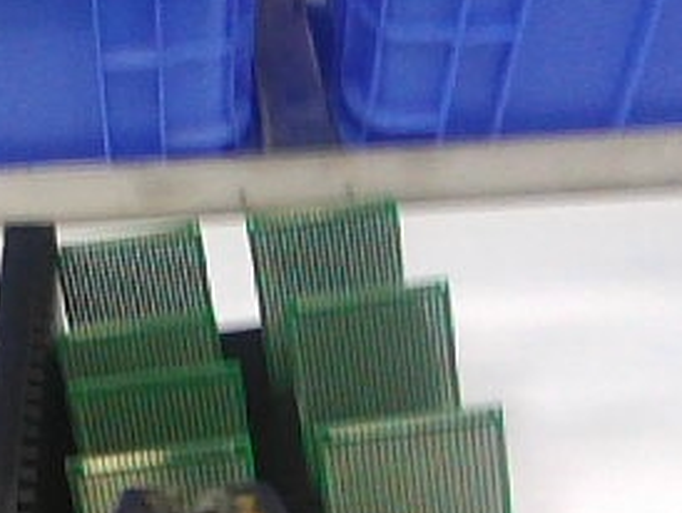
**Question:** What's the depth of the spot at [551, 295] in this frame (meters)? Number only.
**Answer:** 0.601

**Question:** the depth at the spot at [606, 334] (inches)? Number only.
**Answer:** 22.8

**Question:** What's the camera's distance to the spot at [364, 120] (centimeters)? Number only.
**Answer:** 63.3

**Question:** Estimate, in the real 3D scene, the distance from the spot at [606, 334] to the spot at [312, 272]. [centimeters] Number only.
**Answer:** 16.4

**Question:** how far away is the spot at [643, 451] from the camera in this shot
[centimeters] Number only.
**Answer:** 52.3

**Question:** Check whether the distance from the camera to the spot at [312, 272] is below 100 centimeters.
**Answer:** yes

